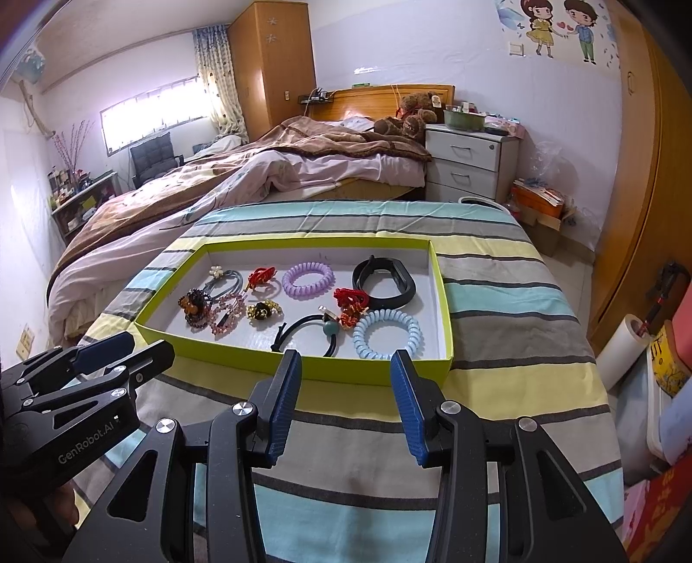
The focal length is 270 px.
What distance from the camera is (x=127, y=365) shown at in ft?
0.351

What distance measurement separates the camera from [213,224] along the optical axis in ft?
1.449

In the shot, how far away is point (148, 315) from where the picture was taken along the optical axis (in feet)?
0.723

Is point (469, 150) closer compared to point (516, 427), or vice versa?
point (516, 427)

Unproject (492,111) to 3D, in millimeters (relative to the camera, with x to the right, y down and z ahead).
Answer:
(877, -1055, 1125)

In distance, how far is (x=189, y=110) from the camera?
202.2 cm

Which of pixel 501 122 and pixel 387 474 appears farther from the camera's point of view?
pixel 501 122

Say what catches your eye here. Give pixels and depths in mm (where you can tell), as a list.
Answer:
- dark bead bracelet (196, 308)
- paper roll (622, 351)
- purple coil tie (288, 282)
- blue coil tie (360, 335)
- black wristband (406, 287): 232 mm
- lime-green tray (216, 351): 184 mm

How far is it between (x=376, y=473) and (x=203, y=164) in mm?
2052

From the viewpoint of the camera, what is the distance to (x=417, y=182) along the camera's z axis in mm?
1215

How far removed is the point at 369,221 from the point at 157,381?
1.102ft

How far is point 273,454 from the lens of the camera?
67 mm

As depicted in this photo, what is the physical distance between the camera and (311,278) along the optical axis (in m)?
0.282

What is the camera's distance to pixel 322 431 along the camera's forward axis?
0.155 m

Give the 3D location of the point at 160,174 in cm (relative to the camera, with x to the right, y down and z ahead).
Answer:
(-170.7, -108.0, 187.1)

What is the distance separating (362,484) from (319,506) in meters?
0.029

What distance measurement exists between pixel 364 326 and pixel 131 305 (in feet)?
0.981

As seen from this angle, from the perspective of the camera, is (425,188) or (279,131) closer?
(425,188)
